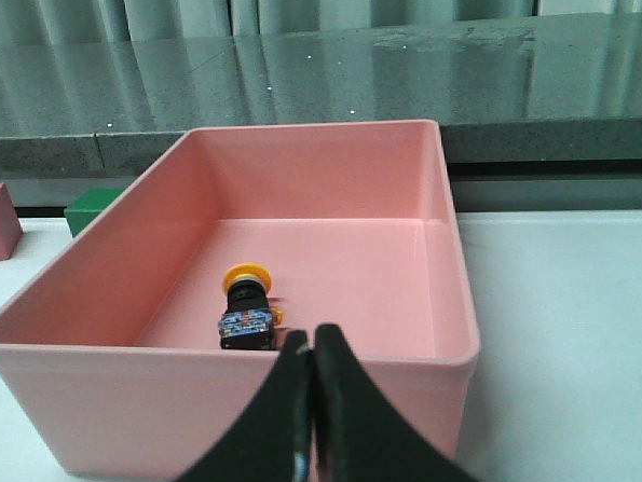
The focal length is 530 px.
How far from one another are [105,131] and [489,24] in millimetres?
737

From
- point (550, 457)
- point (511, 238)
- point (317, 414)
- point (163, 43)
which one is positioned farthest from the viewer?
point (163, 43)

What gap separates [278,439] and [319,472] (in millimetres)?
25

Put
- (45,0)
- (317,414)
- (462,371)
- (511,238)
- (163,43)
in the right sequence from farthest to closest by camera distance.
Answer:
(45,0) → (163,43) → (511,238) → (462,371) → (317,414)

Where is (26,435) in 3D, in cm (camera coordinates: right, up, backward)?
(-18.3, -12.1, -33.4)

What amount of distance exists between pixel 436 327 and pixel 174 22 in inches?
40.58

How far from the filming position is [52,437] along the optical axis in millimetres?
286

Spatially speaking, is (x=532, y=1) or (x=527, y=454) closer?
(x=527, y=454)

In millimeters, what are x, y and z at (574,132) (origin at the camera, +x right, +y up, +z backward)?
(230, 99, -488)

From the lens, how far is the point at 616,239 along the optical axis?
48.1 centimetres

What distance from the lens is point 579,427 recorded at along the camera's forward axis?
31.2 cm

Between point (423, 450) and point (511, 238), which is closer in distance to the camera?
point (423, 450)

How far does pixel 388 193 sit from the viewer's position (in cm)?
52.4

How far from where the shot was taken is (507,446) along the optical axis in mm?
303

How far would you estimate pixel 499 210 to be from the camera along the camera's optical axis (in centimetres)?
54.4

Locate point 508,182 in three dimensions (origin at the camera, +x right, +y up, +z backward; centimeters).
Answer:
(18.5, 5.8, -52.8)

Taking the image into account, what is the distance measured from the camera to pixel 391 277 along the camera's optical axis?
0.448 m

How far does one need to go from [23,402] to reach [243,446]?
25.1 cm

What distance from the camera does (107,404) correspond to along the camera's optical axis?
263 millimetres

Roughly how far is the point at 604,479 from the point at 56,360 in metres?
0.280

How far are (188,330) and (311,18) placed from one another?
2.979 feet

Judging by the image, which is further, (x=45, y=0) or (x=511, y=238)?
(x=45, y=0)

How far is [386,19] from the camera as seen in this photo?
1.101 meters
